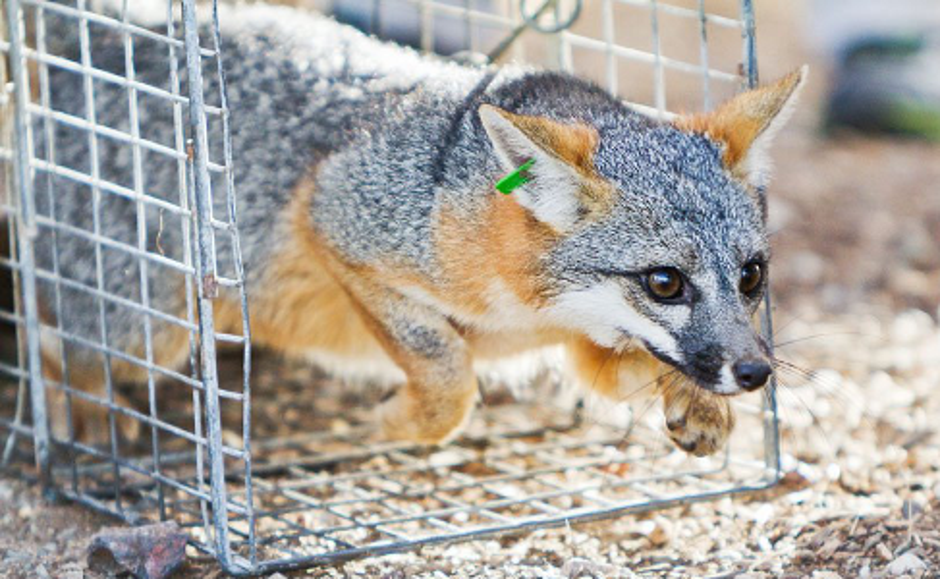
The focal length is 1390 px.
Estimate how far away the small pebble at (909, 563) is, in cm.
405.9
